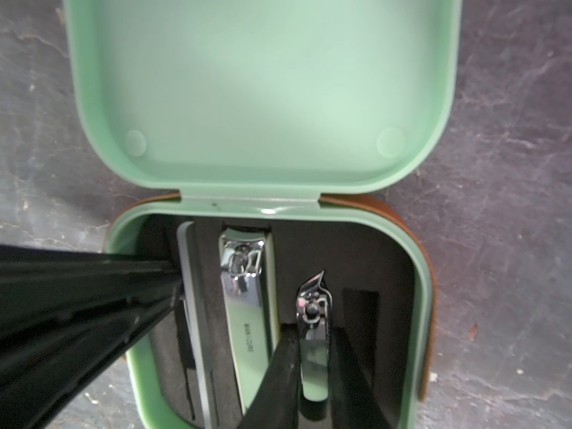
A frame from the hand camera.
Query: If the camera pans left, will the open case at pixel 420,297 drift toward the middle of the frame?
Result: No.
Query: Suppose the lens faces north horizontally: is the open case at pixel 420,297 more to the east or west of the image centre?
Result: East.
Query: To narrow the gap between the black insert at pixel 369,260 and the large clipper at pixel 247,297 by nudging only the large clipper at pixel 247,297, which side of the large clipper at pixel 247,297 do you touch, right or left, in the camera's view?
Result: Left.
